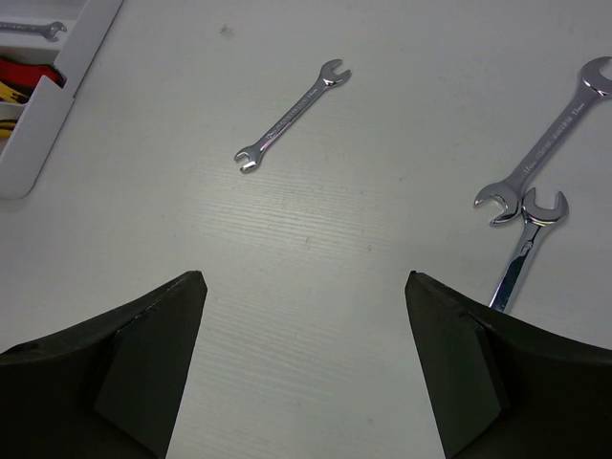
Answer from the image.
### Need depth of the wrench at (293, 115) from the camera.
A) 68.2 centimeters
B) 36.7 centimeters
B

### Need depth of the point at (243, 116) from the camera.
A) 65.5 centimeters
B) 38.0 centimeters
B

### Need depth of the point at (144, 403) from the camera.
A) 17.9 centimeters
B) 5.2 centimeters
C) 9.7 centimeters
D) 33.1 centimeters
C

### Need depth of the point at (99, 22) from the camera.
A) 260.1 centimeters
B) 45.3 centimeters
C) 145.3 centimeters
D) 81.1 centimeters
B

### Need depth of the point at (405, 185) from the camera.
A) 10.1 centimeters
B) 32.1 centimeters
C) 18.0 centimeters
B

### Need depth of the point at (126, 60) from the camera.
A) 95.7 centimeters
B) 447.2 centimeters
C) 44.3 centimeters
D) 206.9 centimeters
C

